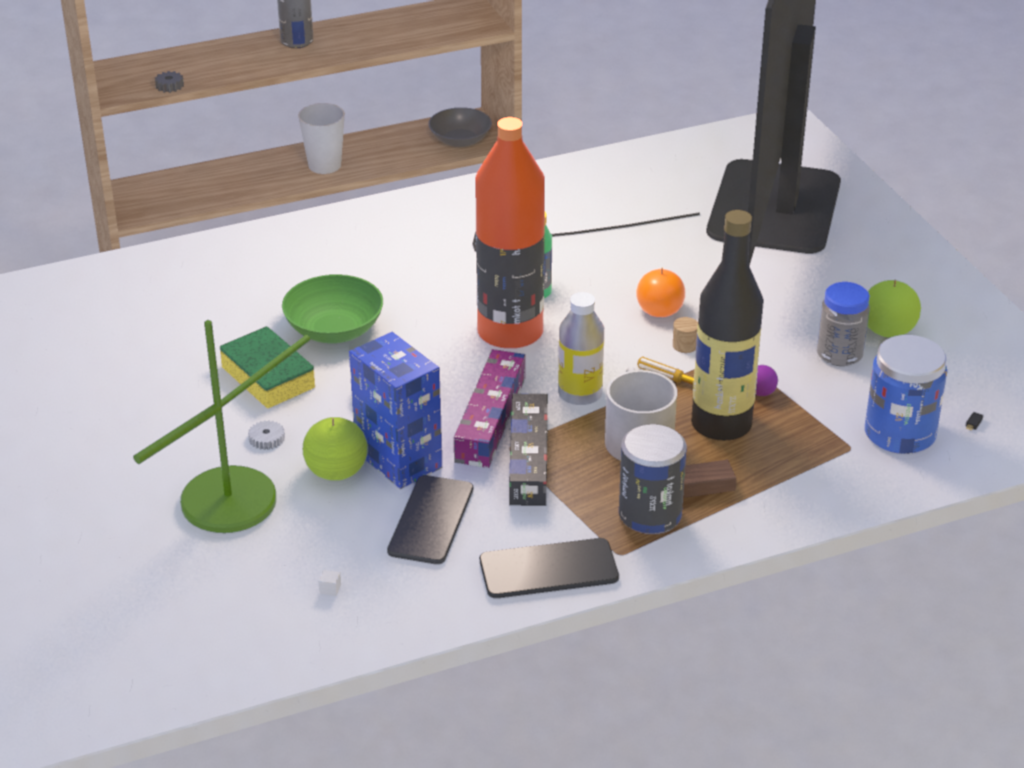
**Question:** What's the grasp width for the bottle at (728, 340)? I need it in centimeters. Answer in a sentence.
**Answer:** My estimate is 7cm.

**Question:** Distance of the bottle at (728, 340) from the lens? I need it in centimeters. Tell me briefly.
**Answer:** Depth: 232cm.

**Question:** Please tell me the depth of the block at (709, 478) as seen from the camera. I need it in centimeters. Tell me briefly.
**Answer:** Depth: 233cm.

